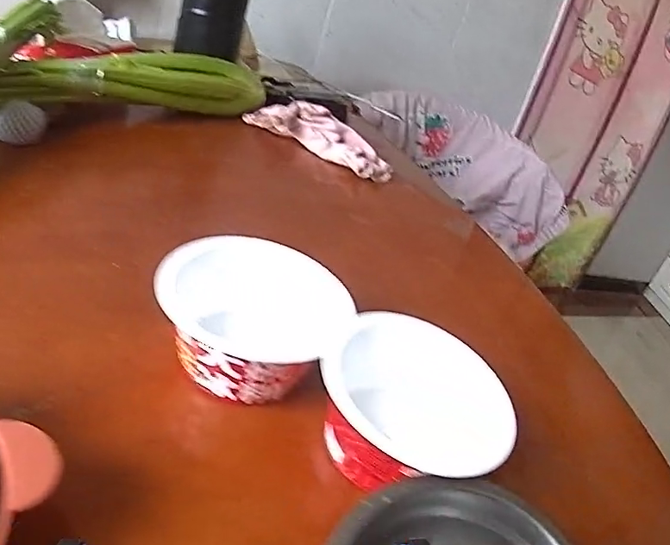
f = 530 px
For this image, is the camera closer to pixel (1, 89) or not, when compared with pixel (184, 116)? (Y/N) Y
For this image, is the camera closer to pixel (153, 335) or not, when compared with pixel (211, 353)? (Y/N) N
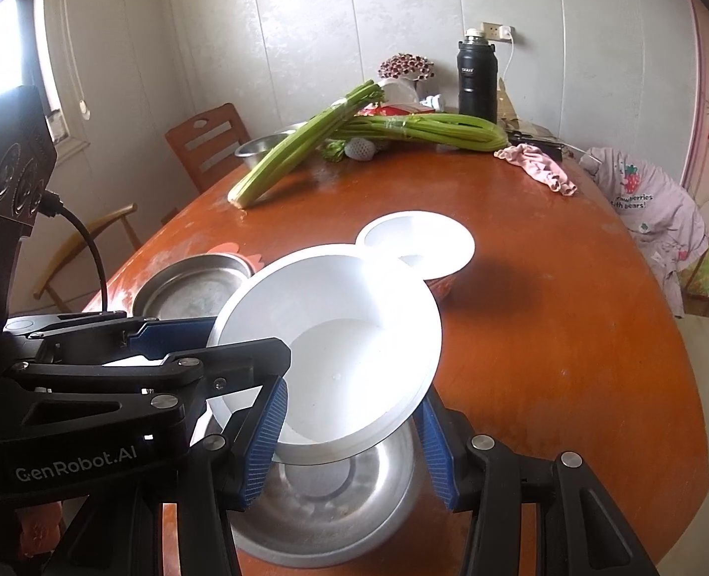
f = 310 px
For this image, is the camera closer to pixel (308, 334) or not, when compared with pixel (103, 353)? (Y/N) N
For this image, is the camera closer to pixel (442, 101) or not, when compared with pixel (591, 344)? (Y/N) N
